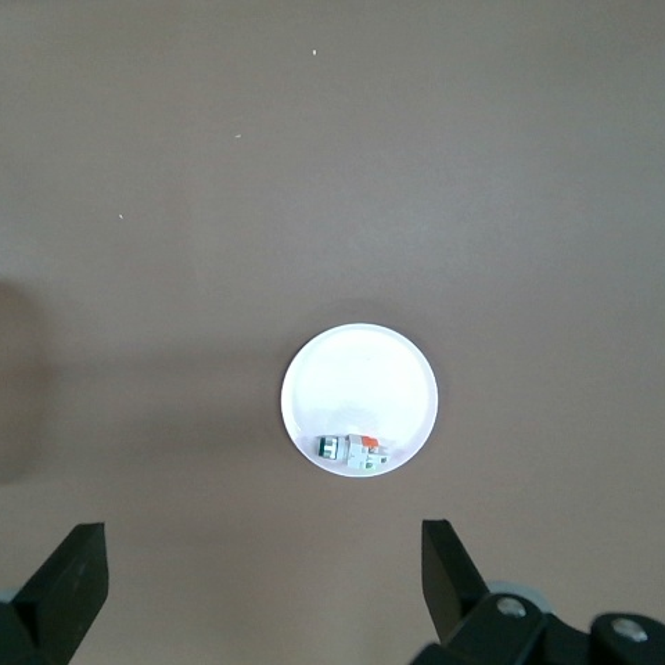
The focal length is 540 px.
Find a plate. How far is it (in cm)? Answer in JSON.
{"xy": [359, 380], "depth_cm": 64.4}
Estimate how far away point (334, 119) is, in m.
0.618
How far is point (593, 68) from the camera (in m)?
0.606
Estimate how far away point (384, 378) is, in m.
0.643
